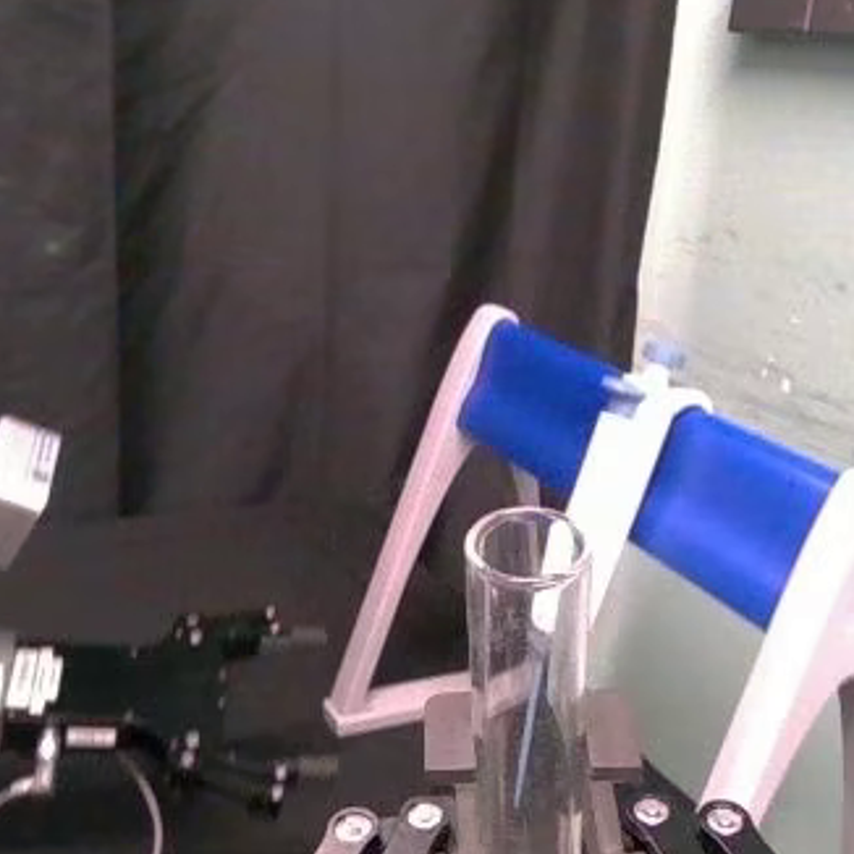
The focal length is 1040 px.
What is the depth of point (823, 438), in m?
0.876
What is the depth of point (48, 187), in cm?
77.9
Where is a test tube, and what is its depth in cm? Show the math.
Position in the image: (530, 561)
Endpoints: (475, 721), (580, 721)
Size in pixels = 580 − 475 = 105 px
Actual size ≈ 1.4 cm
Distance = focal length × actual size / size in pixels = 1040 × 1.4 / 105 = 13.9 cm
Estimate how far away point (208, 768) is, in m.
0.463
